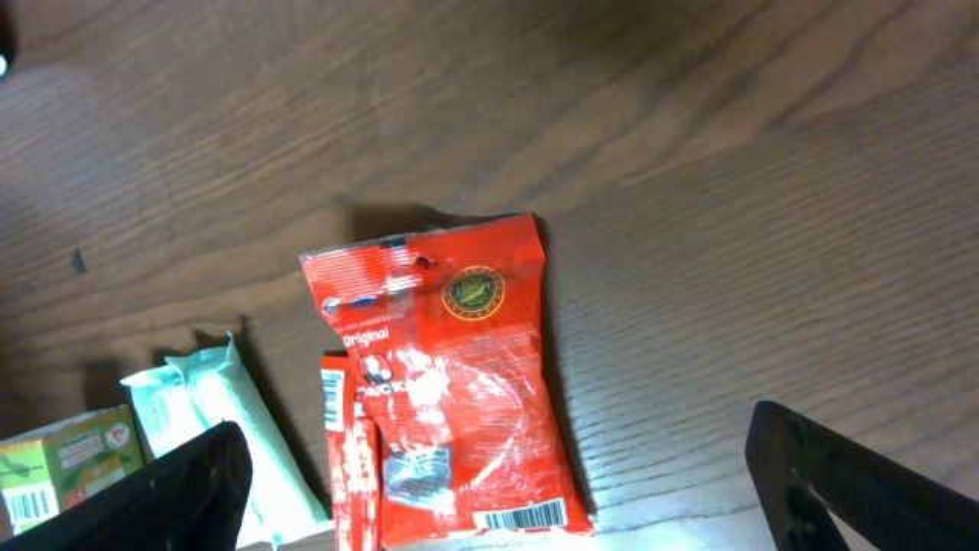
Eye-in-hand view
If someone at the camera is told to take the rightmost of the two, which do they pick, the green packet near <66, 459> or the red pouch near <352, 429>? The red pouch
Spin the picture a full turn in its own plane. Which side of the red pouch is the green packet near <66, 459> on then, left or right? Left
